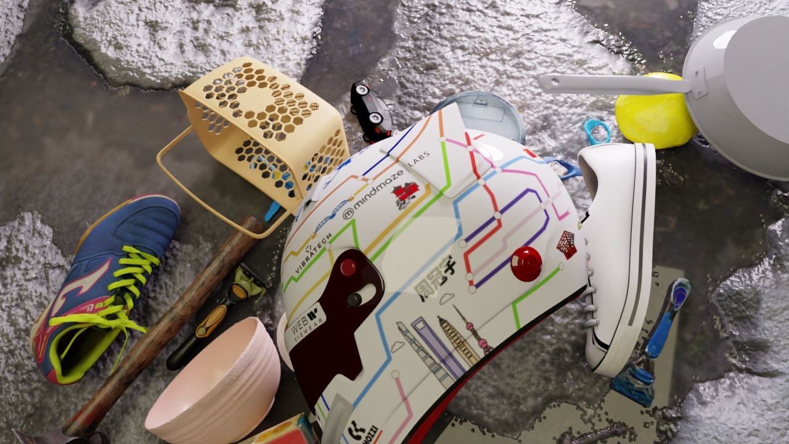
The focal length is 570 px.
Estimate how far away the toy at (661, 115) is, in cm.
64.5
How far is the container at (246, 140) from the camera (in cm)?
65.3
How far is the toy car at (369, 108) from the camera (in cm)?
70.6
